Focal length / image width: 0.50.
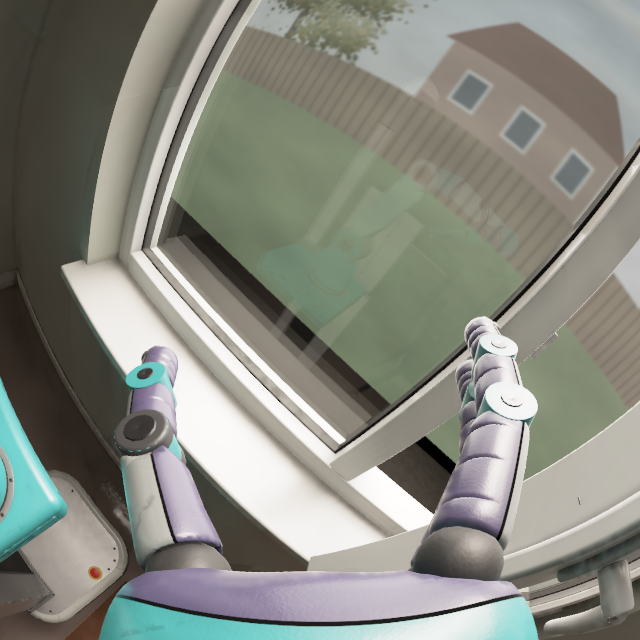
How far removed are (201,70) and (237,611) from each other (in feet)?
2.039

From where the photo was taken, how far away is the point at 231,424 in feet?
1.729

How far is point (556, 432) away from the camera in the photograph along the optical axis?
1786mm

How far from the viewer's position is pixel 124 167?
0.482 m

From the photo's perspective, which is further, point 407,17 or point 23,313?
point 407,17

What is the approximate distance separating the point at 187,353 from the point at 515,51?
2256mm

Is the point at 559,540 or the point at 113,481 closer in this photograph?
the point at 559,540

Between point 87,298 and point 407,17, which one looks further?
point 407,17

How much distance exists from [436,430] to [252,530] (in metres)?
2.048

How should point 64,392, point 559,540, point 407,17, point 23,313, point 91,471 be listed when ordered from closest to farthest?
point 559,540
point 91,471
point 64,392
point 23,313
point 407,17

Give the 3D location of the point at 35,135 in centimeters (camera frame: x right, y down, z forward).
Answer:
(-94.7, -61.4, 61.8)

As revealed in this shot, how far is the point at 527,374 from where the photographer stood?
5.913 ft

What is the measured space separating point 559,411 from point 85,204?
2668 millimetres

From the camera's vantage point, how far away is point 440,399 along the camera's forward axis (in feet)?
1.205

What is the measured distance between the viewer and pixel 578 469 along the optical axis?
144 mm

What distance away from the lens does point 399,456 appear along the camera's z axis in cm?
194.9

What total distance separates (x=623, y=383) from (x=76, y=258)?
285.3 cm

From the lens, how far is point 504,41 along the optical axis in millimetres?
1139

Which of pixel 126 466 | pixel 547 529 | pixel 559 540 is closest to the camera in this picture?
pixel 126 466

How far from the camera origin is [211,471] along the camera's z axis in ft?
1.465

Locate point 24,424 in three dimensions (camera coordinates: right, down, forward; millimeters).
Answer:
(-1273, 450, 888)

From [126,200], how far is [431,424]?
2.278 feet

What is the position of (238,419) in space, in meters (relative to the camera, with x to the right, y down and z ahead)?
(-0.148, 0.180, 0.542)
